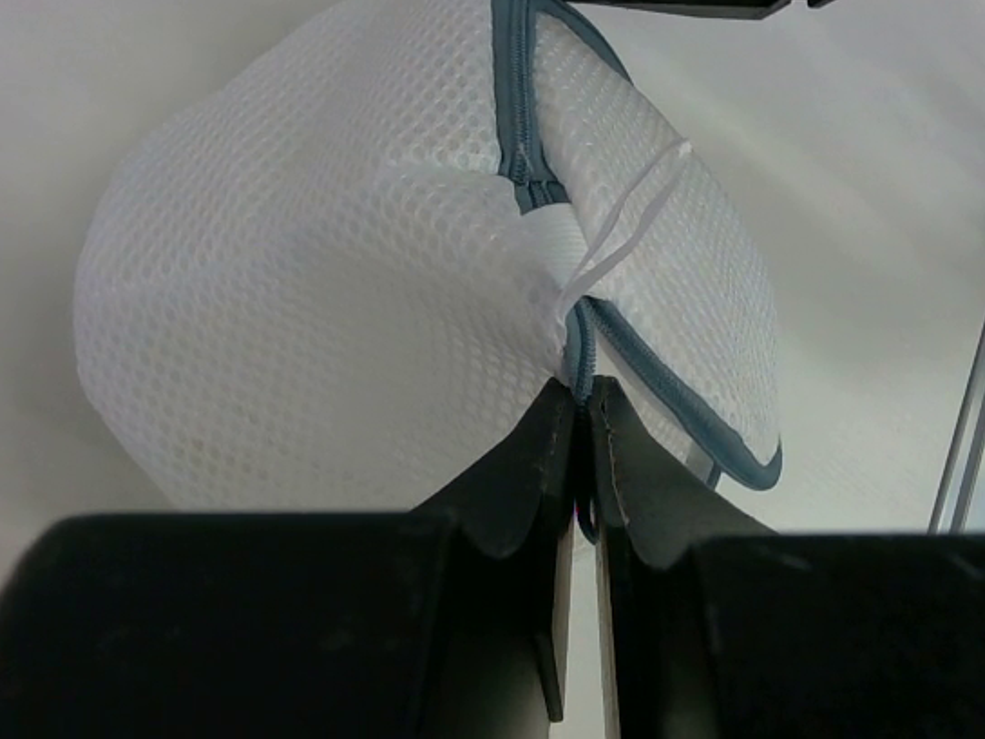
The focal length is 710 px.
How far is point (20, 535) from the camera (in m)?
0.21
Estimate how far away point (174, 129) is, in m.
0.19
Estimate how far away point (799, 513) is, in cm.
35.0
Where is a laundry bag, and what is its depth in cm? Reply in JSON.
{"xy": [433, 212], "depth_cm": 14.4}
